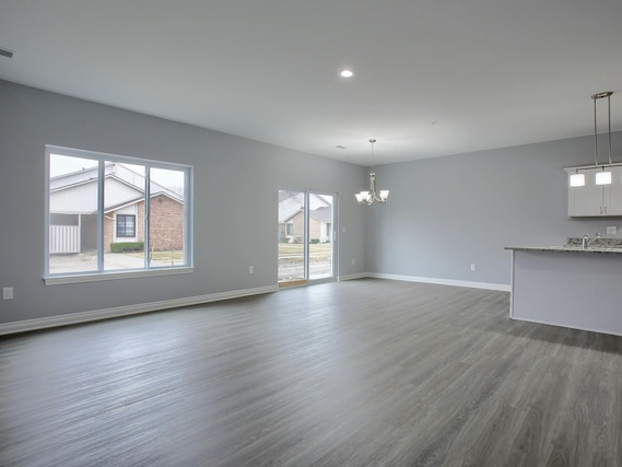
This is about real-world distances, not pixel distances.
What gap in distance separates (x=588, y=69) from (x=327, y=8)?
2831 millimetres

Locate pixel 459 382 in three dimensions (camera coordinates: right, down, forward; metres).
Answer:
(1.17, 1.17, 2.74)

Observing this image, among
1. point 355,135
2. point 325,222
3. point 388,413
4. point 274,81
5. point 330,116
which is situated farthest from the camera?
point 325,222

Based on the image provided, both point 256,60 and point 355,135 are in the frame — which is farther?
point 355,135

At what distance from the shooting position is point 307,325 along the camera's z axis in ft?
14.5

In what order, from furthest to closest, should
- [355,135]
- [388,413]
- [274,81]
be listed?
[355,135] > [274,81] > [388,413]

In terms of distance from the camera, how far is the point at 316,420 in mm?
2203

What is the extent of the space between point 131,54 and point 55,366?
9.55ft

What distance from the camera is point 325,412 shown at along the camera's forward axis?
90.5 inches

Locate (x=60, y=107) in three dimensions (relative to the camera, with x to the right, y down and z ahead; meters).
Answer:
(-3.09, -1.56, 4.48)

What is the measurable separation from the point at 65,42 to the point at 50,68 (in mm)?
735

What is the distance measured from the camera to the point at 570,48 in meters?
3.11

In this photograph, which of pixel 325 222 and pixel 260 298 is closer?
pixel 260 298

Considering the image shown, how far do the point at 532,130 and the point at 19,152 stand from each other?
719 centimetres

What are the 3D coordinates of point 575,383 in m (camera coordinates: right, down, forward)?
(2.08, 1.17, 2.71)

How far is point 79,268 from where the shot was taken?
475 centimetres

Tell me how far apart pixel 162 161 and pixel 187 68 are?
207 centimetres

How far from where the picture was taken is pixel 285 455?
6.12ft

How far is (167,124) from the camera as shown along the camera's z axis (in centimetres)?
545

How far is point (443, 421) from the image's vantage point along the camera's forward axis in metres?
2.18

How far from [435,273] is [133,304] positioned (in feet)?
19.5

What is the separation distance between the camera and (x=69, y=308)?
4.55 meters

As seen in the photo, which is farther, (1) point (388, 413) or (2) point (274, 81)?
(2) point (274, 81)
